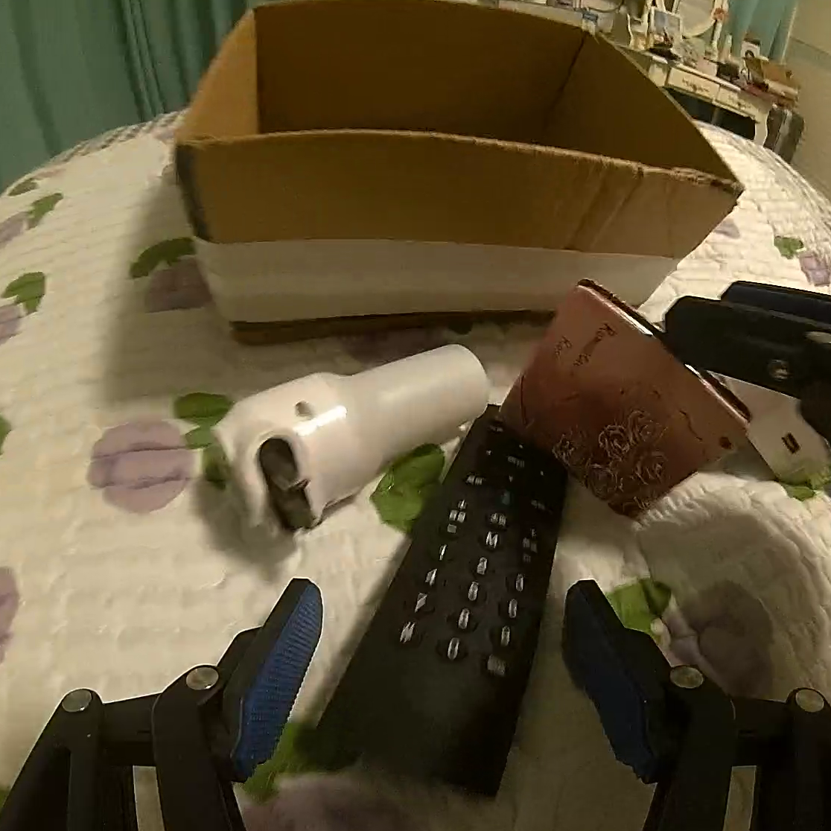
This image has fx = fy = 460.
Point to the pink rose-patterned case, then give the depth in millimetres. Write 'null' for anything that's not in the picture.
(615, 415), 129 mm
Planning a pinch grasp on the black remote control located at (467, 602): how wide is it? Answer in a sentence. Write 'null' for anything that's not in the picture.
The physical width of the black remote control located at (467, 602) comes out to 41 mm.
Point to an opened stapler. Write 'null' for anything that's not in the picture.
null
